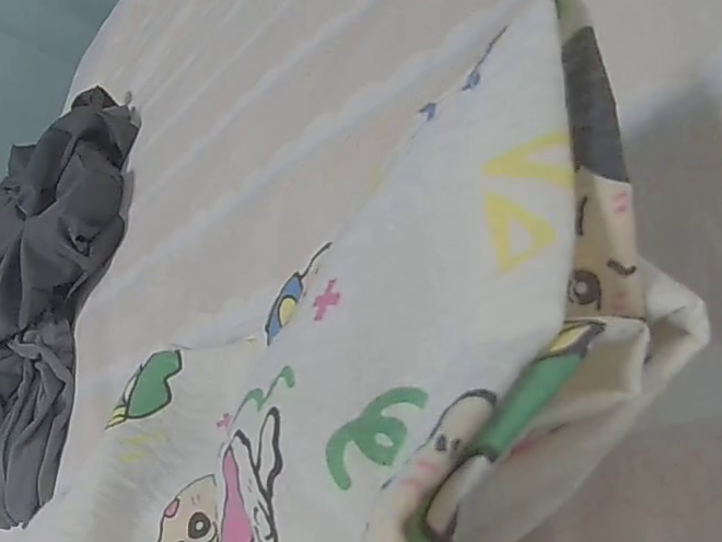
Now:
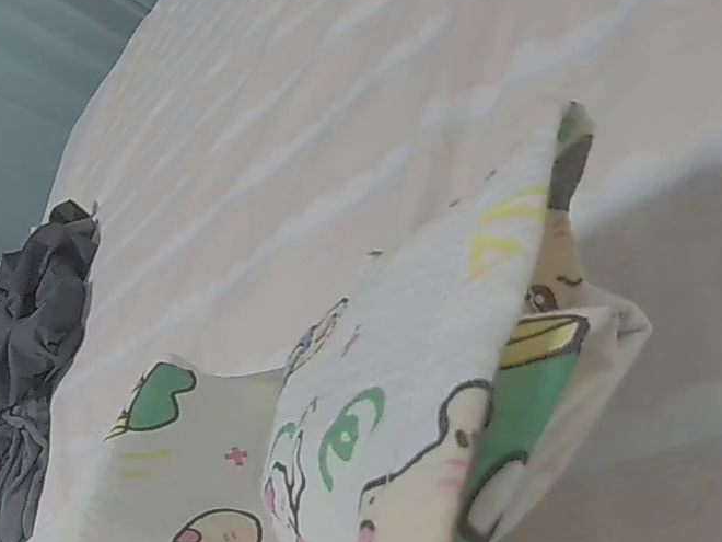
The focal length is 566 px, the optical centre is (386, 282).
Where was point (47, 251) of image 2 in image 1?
[72, 138]
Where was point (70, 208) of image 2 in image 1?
[98, 95]
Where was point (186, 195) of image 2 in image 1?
[304, 5]
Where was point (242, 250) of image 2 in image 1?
out of view
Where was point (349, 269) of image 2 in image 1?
out of view
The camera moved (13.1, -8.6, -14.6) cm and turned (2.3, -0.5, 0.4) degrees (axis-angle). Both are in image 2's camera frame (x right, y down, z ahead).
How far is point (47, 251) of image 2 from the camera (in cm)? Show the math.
In image 1: (72, 138)
Lens distortion: too large to triangulate
Depth: about 70.7 cm
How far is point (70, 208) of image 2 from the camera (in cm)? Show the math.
In image 1: (98, 95)
Lens distortion: too large to triangulate
Depth: about 78.2 cm
